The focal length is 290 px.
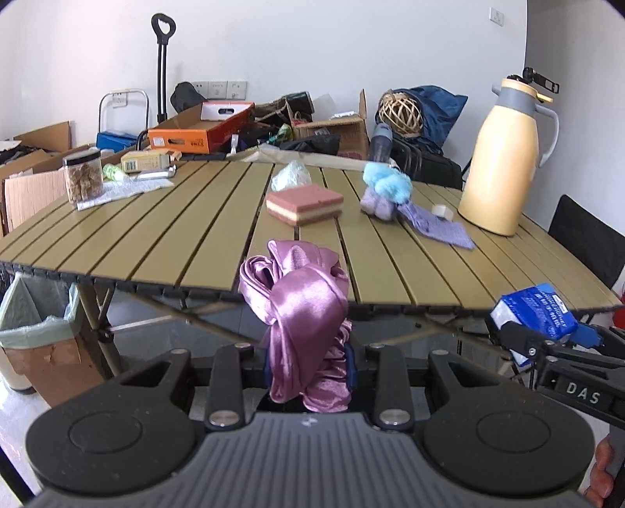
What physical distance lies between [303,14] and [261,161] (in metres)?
0.805

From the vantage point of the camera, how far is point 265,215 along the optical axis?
0.433 m

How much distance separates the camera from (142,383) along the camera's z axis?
73mm

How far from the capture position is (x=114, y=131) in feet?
3.535

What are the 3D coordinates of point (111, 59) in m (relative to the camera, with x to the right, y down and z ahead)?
(-0.953, -0.965, 0.895)

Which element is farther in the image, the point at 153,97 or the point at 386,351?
the point at 153,97

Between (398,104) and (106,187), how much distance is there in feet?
3.488

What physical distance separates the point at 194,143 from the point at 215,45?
655 mm

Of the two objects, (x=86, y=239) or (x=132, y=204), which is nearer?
(x=86, y=239)

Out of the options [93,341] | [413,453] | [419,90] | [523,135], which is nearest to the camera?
[413,453]

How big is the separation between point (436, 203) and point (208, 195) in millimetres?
477

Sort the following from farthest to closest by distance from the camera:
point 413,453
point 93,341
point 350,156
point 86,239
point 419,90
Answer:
point 419,90 → point 350,156 → point 93,341 → point 86,239 → point 413,453

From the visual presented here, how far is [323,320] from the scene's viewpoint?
0.106 meters

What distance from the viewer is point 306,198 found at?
0.416 meters

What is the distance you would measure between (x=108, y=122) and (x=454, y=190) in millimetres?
1518

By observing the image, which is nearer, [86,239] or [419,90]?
[86,239]

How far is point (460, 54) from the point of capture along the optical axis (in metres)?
0.993

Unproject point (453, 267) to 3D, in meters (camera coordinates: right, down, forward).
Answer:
(0.192, 0.008, 0.361)

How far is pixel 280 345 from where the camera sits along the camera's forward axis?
0.107 meters

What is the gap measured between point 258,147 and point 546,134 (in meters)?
2.419

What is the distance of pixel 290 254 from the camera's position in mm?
158

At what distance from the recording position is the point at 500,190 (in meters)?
0.457

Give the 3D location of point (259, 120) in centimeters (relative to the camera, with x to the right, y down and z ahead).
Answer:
(-19.9, -54.8, 103.7)
